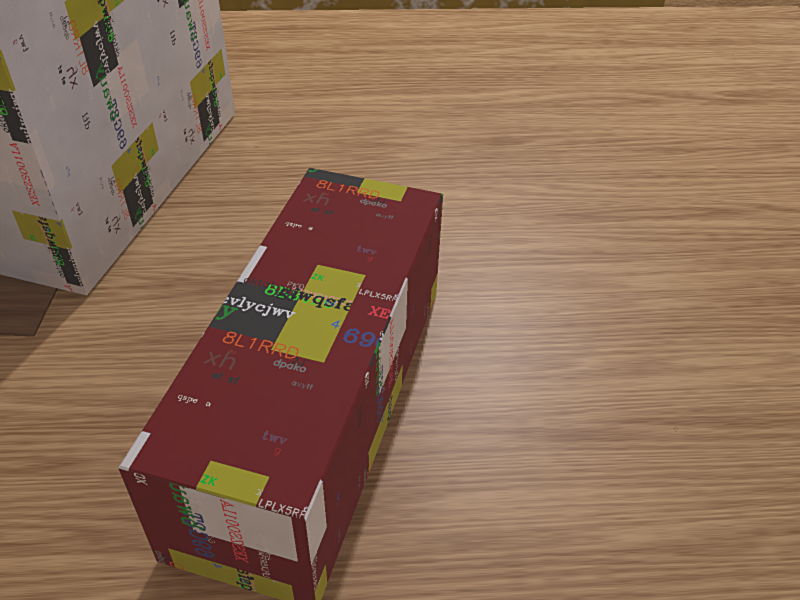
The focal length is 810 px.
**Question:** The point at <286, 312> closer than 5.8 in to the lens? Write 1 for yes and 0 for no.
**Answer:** 0

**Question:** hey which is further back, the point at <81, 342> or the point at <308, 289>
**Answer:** the point at <81, 342>

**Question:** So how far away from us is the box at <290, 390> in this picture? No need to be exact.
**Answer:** 13 in

